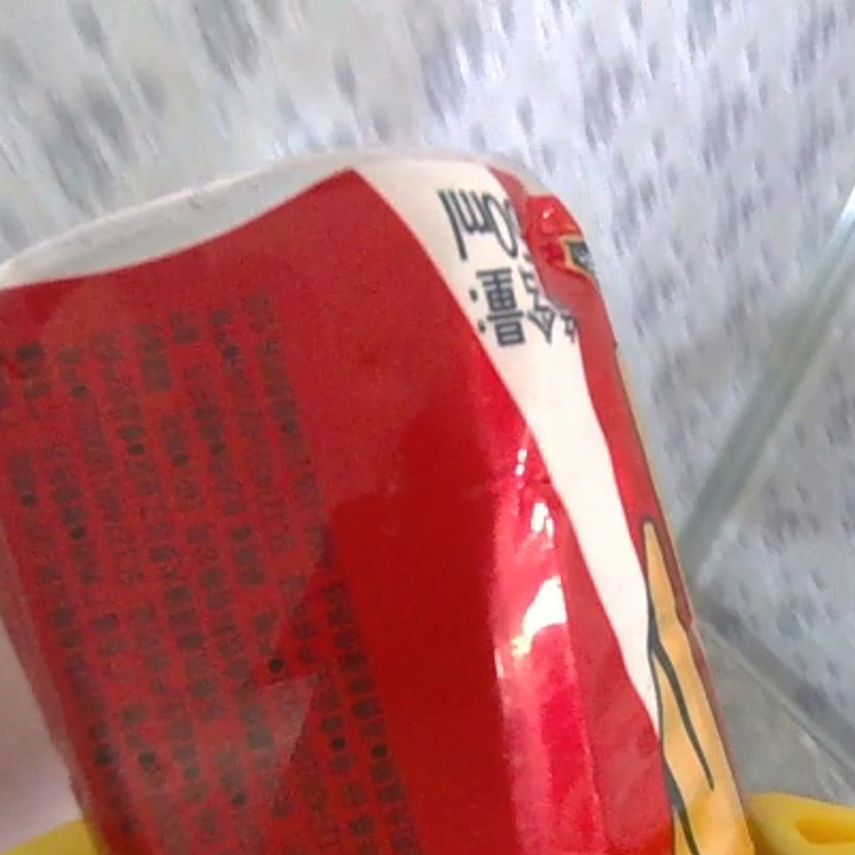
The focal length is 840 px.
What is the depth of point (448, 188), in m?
0.059
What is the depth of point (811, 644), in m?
0.825
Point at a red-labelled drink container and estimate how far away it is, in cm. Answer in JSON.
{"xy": [344, 619], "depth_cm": 5.6}
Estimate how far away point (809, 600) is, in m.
0.819
